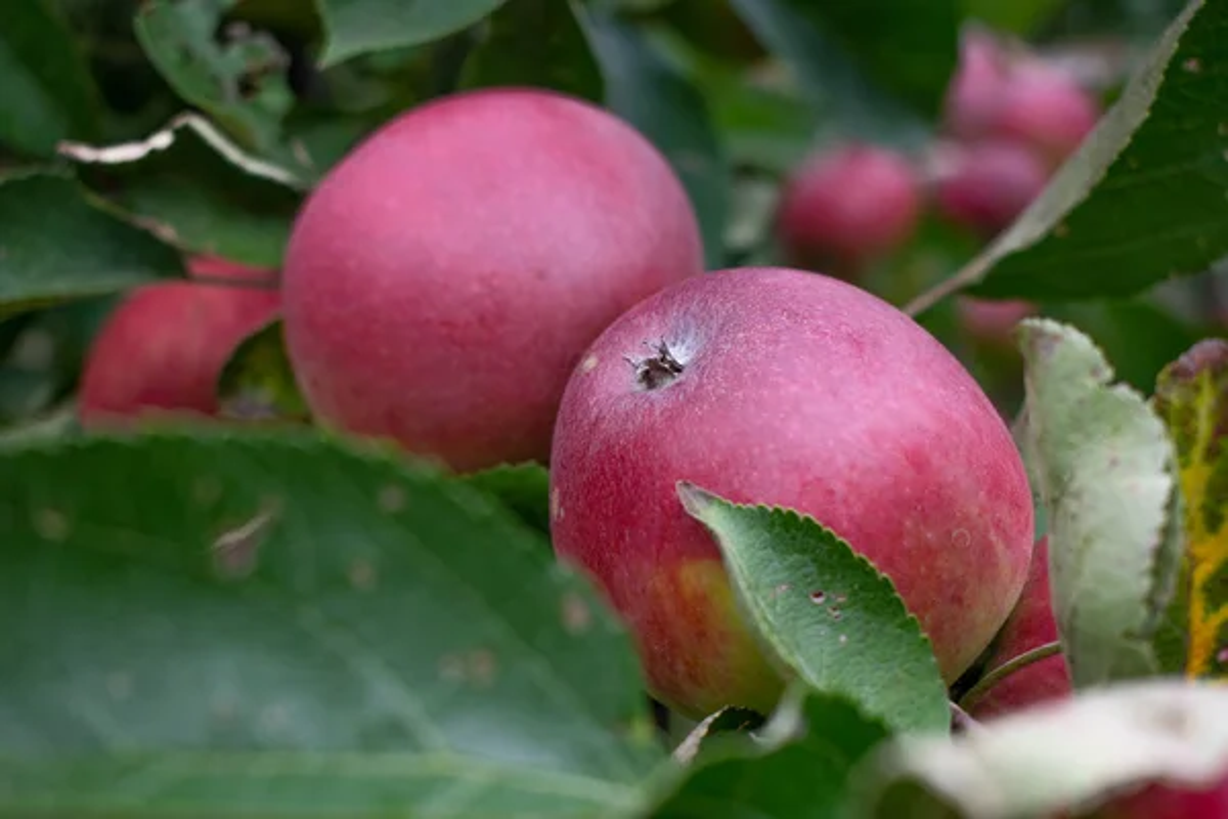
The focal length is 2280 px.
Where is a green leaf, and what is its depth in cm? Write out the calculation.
Position in the image: (1102, 504)
Edges: (1069, 328), (1130, 676)
Apparent size = √((1130 - 1069)² + (676 - 328)²) = 353 px
Physical size ≈ 4.8 cm
Depth = focal length × physical size / apparent size = 2280 × 4.8 / 353 = 31.0 cm
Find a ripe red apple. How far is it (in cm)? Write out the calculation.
Position in the image: (780, 445)
Edges: (555, 445), (1026, 490)
Apparent size = √((1026 - 555)² + (490 - 445)²) = 473 px
Physical size ≈ 7.0 cm
Depth = focal length × physical size / apparent size = 2280 × 7.0 / 473 = 33.7 cm
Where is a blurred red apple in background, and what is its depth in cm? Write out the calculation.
Position in the image: (172, 342)
Edges: (78, 416), (275, 271)
Apparent size = √((275 - 78)² + (416 - 271)²) = 245 px
Physical size ≈ 5.3 cm
Depth = focal length × physical size / apparent size = 2280 × 5.3 / 245 = 49.3 cm
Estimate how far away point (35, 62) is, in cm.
49.6
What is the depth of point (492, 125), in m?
0.412
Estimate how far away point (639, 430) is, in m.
0.341
